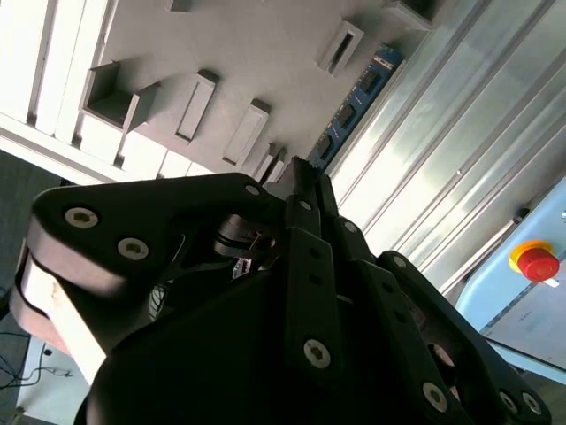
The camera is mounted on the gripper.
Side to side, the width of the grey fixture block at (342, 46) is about 1.7 cm.
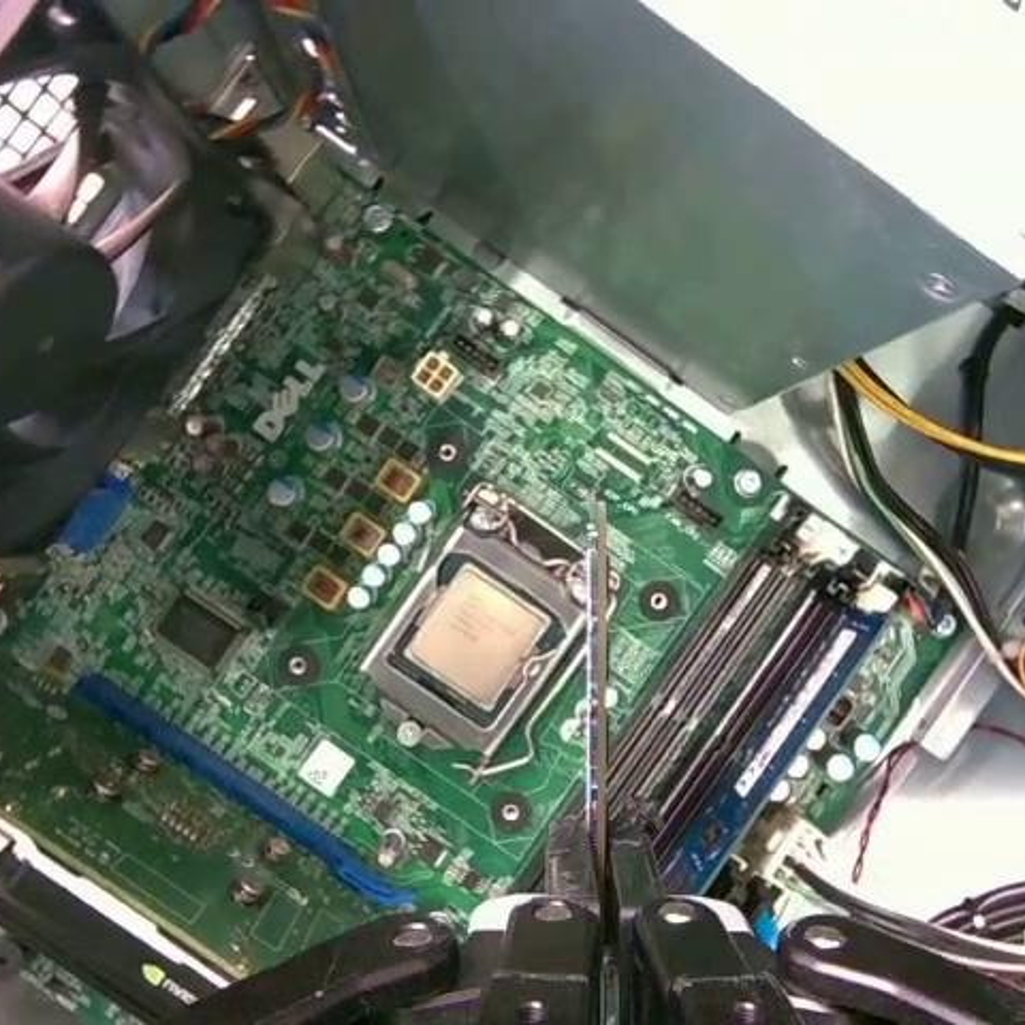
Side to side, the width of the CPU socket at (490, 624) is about 4.7 cm.
